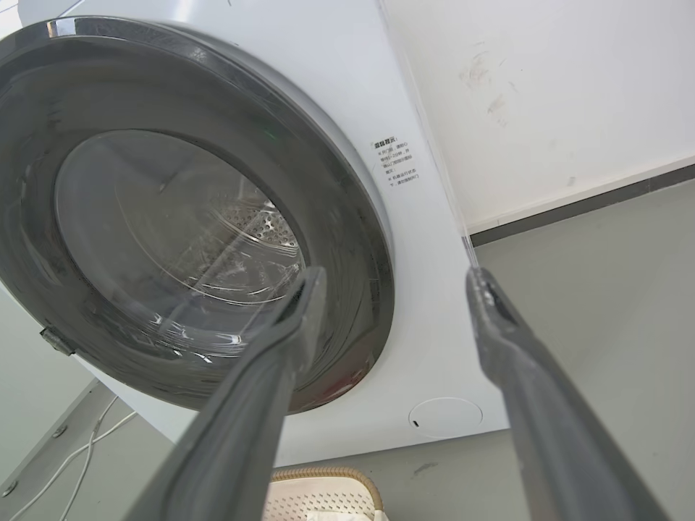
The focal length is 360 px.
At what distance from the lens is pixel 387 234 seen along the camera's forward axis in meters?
0.331

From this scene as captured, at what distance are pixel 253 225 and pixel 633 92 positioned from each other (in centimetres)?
90.8

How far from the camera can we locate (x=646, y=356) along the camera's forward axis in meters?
0.543

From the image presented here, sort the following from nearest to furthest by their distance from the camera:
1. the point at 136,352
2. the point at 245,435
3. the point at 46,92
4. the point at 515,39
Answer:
the point at 245,435, the point at 46,92, the point at 136,352, the point at 515,39

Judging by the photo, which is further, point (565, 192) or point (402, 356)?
point (565, 192)

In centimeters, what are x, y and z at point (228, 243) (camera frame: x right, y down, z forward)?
(-15.2, -2.2, 47.6)

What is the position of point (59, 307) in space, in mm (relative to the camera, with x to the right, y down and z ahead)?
(-363, 60, 481)

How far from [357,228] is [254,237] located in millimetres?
188

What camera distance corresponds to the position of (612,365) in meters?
0.562

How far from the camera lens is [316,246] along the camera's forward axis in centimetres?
35.7

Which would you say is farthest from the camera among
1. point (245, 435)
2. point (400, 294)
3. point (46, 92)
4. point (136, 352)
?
point (136, 352)

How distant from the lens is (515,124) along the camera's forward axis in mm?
860

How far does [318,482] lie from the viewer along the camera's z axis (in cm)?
52.1

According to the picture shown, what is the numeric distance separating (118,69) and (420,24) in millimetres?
733

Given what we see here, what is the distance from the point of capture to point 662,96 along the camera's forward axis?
729 mm

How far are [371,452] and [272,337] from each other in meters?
0.679

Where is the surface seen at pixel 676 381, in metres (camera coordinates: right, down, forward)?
(0.515, 0.192, 0.489)

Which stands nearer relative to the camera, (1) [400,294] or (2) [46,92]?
(2) [46,92]

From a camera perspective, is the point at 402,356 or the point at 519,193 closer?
the point at 402,356

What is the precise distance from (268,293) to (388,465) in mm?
392

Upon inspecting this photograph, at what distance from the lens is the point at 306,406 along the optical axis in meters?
0.500

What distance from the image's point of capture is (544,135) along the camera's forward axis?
852 millimetres

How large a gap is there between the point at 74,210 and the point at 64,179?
0.043 meters
